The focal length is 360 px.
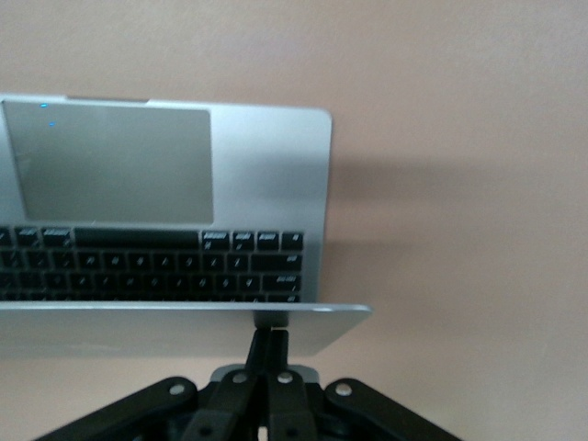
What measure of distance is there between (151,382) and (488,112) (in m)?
0.365

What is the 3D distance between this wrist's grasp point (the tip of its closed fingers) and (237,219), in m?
0.128

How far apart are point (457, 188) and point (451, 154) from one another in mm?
29

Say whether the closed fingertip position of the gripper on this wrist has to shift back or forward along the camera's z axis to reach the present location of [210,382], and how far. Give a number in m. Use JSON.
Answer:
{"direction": "back", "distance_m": 0.040}

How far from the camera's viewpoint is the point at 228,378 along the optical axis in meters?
0.117

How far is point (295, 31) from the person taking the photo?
9.36 inches

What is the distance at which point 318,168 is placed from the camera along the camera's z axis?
10.34 inches

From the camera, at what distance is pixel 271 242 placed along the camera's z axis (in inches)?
10.99

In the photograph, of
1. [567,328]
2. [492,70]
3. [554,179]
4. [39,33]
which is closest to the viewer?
[39,33]

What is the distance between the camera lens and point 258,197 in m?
0.266

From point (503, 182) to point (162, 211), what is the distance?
268 mm

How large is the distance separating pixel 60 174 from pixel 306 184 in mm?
176

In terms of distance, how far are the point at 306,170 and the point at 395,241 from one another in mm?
98

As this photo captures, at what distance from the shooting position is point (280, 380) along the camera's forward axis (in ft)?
0.378

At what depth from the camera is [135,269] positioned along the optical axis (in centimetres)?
27.9

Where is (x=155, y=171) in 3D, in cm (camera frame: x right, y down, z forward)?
(-10.1, -3.6, 25.4)

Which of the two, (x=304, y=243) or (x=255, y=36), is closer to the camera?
(x=255, y=36)

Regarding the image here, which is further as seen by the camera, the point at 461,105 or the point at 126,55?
the point at 461,105

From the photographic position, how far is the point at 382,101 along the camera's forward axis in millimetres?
257

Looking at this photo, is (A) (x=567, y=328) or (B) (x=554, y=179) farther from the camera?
(A) (x=567, y=328)

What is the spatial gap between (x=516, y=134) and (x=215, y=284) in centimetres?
26.4

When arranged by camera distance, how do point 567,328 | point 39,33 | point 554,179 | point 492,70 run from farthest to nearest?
point 567,328 → point 554,179 → point 492,70 → point 39,33

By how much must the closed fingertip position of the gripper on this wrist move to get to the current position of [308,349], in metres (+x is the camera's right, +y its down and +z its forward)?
(0.018, 0.016, 0.046)

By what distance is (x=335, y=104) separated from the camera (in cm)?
25.5

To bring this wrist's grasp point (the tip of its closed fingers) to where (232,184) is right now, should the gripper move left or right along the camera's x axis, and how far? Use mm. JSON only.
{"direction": "left", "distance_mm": 36}

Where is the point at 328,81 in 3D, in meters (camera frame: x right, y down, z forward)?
(0.023, -0.099, 0.250)

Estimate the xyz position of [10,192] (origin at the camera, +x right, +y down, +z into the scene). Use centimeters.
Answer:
(-20.5, -2.1, 25.2)
